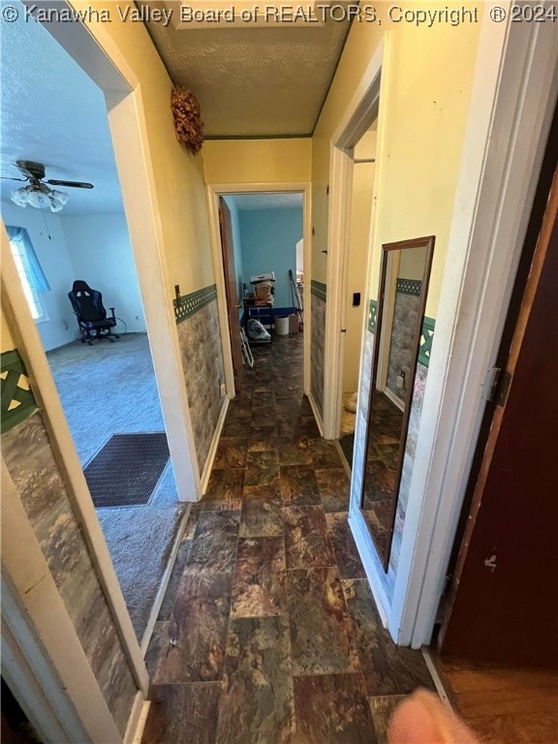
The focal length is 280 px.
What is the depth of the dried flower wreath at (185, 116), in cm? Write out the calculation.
Endpoints: (181, 86), (194, 155)
Actual span ≈ 40.8 cm
Apparent span = √((194 - 181)² + (155 - 86)²) = 70 px
Distance = focal length · actual span / apparent span = 280 · 40.8 / 70 = 163.2 cm
